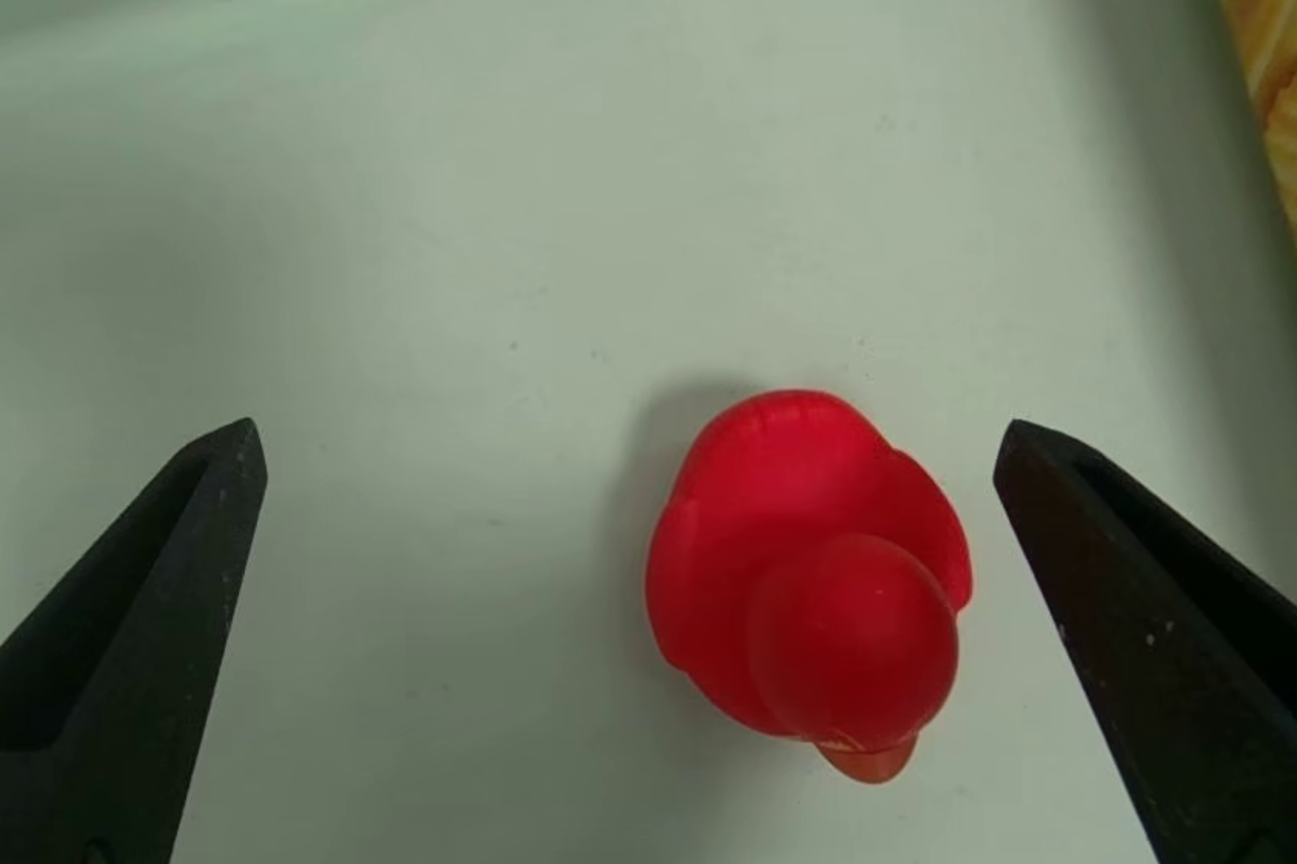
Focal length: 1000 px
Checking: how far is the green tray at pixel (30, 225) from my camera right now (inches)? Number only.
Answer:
6.8
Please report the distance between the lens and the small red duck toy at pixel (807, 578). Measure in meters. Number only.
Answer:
0.125
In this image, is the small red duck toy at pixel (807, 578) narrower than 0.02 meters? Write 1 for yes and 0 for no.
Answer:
0
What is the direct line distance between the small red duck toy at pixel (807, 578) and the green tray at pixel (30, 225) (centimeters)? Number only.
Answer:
14.4
